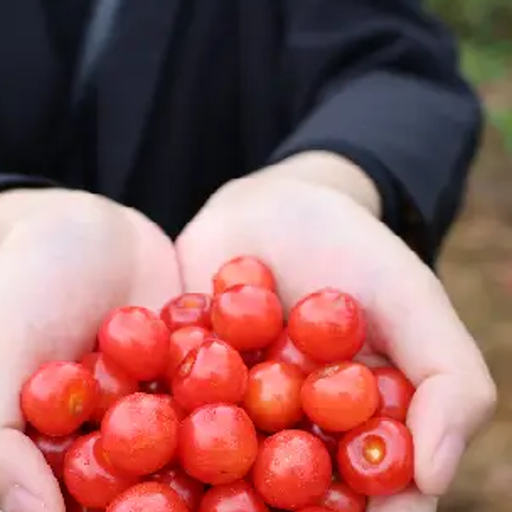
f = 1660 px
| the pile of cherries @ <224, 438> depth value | 47 centimeters. |
